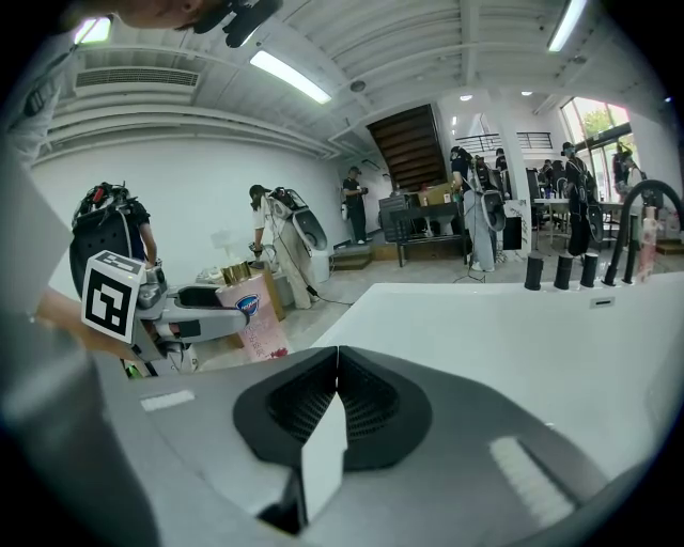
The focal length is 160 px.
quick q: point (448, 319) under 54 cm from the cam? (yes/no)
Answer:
yes
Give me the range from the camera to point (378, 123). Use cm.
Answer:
236.8 cm
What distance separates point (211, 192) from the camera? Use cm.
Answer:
161.1 cm
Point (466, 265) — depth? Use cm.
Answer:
175.4 cm
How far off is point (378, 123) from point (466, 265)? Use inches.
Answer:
111.8 in
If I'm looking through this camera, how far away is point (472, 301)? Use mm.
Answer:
317 mm
